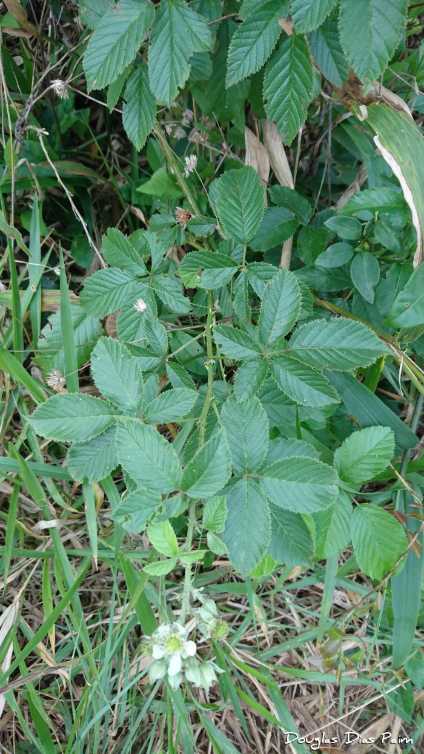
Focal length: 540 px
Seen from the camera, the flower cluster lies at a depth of thirty centimetres.
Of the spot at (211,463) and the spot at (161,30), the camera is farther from the spot at (161,30).
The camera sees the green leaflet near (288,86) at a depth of forty centimetres.
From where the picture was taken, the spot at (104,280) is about forty-seven centimetres away.
